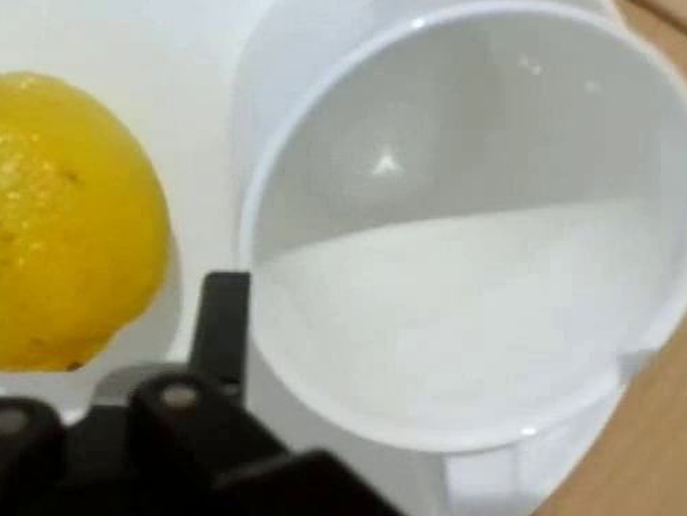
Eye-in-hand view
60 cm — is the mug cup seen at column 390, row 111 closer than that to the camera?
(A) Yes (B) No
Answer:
(A) Yes
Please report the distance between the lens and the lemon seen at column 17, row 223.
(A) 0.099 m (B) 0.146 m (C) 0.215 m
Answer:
(C) 0.215 m
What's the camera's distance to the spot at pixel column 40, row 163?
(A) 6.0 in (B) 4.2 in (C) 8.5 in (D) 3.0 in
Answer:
(C) 8.5 in
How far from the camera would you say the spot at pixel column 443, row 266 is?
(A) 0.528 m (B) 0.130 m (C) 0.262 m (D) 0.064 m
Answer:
(C) 0.262 m
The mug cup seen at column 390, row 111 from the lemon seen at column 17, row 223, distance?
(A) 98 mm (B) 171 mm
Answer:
(A) 98 mm
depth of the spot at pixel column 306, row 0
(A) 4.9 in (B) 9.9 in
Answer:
(B) 9.9 in
